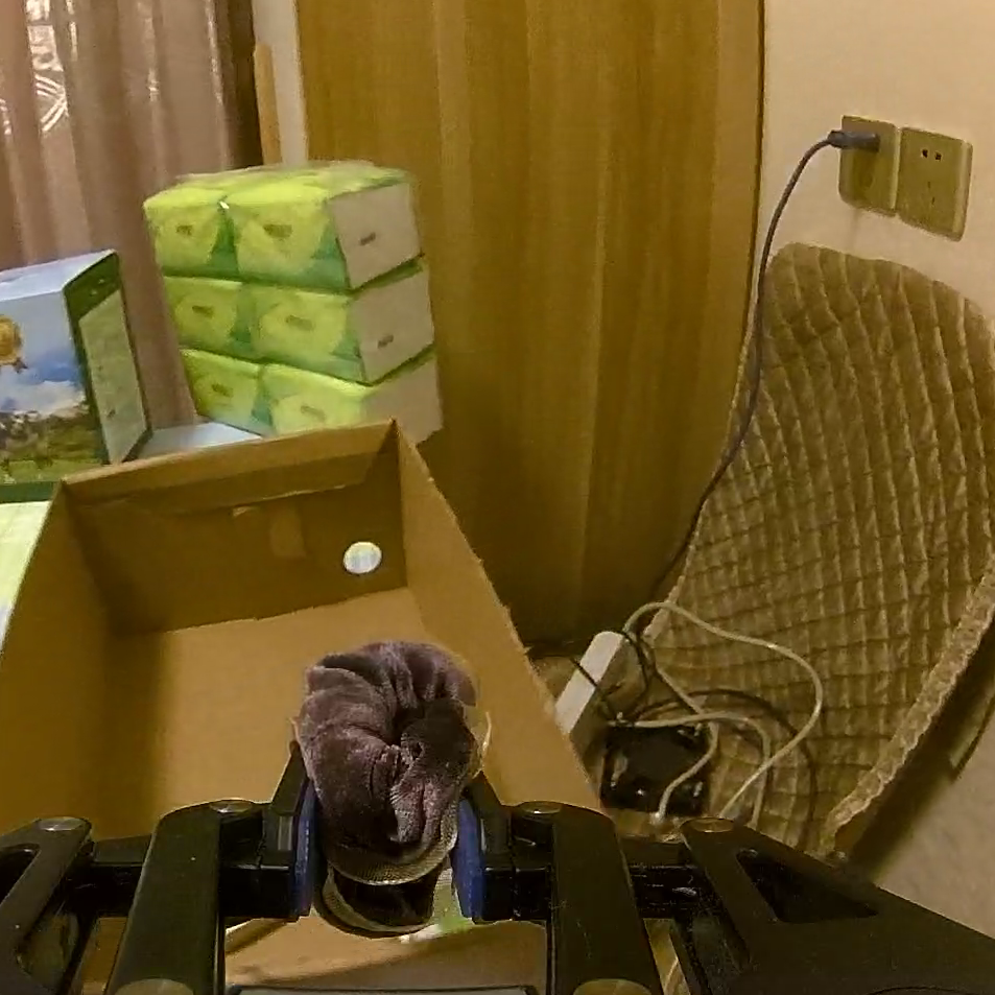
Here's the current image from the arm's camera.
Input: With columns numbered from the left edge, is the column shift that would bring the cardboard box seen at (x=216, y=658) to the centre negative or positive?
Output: Positive.
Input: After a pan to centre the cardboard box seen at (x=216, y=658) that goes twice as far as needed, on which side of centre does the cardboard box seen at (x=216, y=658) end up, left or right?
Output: Right.
